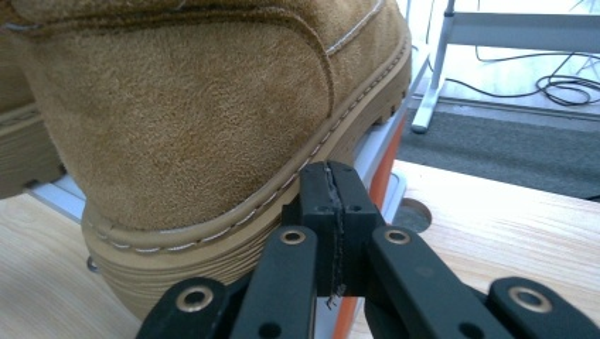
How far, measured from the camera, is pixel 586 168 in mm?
1134

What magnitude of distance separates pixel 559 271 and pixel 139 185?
35.3 cm

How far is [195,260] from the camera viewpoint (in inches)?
3.59

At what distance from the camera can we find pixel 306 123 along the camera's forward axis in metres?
0.117

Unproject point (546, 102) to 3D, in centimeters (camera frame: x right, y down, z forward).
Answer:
(116.3, -31.3, 143.2)

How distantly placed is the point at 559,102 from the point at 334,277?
183.3 cm

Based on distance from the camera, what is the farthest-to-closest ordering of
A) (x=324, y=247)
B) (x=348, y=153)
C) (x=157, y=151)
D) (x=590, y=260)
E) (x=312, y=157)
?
(x=590, y=260) → (x=348, y=153) → (x=312, y=157) → (x=157, y=151) → (x=324, y=247)

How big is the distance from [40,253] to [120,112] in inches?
15.54

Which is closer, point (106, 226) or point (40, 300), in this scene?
point (106, 226)

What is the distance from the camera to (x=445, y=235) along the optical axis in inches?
12.63

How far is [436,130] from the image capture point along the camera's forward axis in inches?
54.55

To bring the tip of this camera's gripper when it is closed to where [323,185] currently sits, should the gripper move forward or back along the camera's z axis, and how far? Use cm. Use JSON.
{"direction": "back", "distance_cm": 1.9}

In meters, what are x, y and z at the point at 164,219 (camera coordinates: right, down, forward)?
(-0.040, 0.015, 0.091)

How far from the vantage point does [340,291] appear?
0.270ft

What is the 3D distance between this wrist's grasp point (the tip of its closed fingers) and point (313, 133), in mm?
26

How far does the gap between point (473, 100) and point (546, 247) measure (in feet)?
4.667

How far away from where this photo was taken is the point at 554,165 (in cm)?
116.2

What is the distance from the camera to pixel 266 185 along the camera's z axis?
4.11 inches

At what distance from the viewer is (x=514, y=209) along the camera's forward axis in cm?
33.2

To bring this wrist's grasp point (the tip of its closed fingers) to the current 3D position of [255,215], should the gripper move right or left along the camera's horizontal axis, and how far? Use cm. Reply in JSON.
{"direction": "left", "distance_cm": 2.3}

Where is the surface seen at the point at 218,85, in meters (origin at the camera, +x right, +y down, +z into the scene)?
(-0.026, -0.027, 0.100)

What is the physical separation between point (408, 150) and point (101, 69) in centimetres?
133.9

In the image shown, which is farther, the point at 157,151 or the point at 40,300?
the point at 40,300

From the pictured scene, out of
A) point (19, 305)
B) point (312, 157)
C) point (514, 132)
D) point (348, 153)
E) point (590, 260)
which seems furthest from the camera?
point (514, 132)

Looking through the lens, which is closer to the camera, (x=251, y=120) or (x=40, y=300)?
(x=251, y=120)

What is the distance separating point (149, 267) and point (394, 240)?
0.232ft

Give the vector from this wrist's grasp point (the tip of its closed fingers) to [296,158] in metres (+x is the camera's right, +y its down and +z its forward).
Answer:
(-0.010, -0.010, 0.005)
